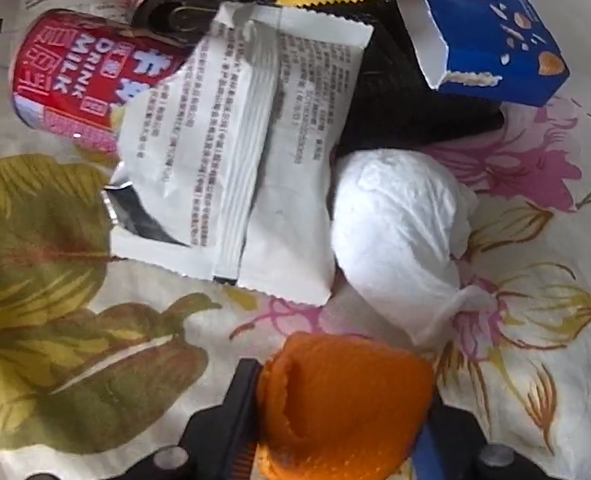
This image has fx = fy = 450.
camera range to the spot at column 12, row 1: 17.8 centimetres
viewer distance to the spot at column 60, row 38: 12.9 centimetres
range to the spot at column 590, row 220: 18.6 centimetres
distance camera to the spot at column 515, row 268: 16.9 centimetres
